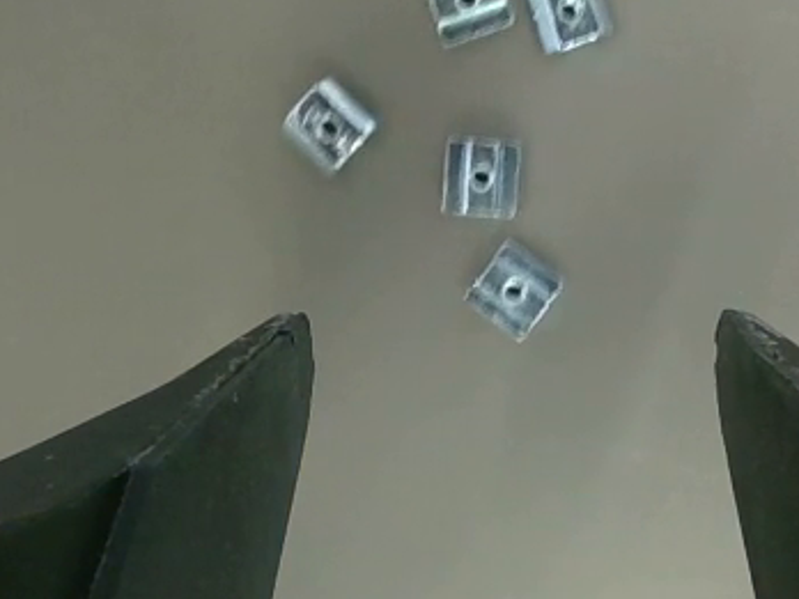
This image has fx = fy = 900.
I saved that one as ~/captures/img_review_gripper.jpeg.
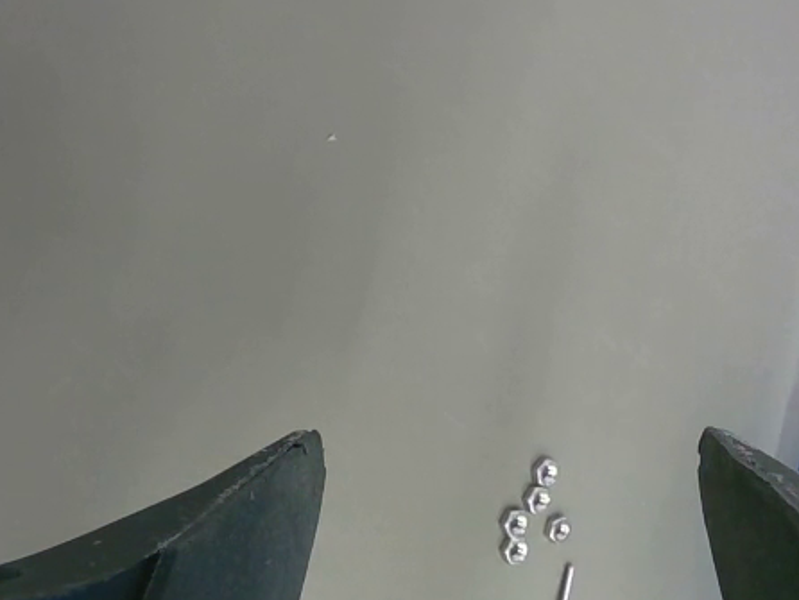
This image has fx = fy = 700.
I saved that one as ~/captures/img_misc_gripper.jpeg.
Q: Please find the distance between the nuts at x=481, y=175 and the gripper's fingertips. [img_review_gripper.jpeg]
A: Approx. 0.10 m.
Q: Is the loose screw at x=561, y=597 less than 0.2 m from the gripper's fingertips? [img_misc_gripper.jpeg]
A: No.
